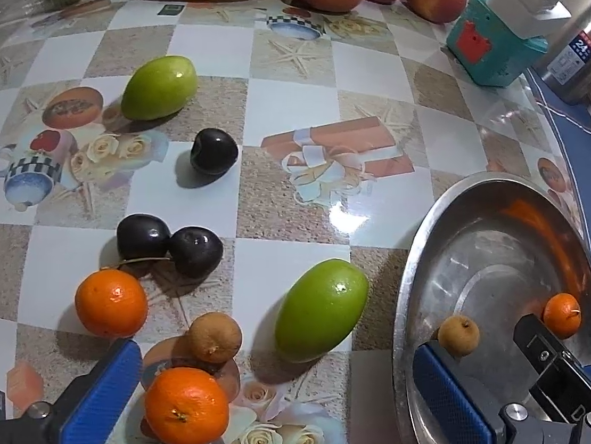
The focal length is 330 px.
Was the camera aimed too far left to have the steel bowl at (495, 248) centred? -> Yes.
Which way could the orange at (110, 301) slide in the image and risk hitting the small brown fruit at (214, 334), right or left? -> Right.
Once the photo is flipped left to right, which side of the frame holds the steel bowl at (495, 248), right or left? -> Left.
